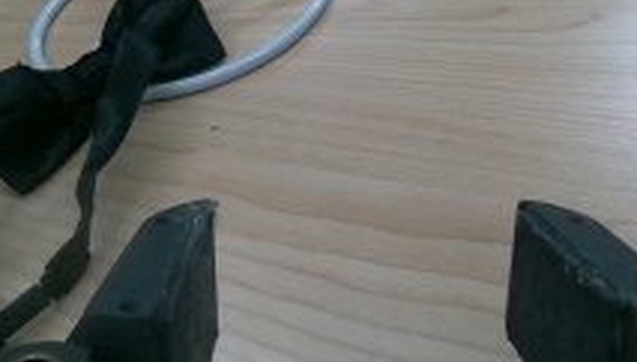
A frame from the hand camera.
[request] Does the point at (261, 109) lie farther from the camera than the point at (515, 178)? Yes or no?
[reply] yes
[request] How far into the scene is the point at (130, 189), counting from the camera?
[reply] 21.6 cm
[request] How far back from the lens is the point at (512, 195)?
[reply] 18.6 cm
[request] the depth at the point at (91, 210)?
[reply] 19.4 cm
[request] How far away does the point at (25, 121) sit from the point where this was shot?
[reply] 21.4 cm
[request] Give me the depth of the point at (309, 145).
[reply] 21.5 cm
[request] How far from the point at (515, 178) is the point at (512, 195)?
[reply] 0.7 cm
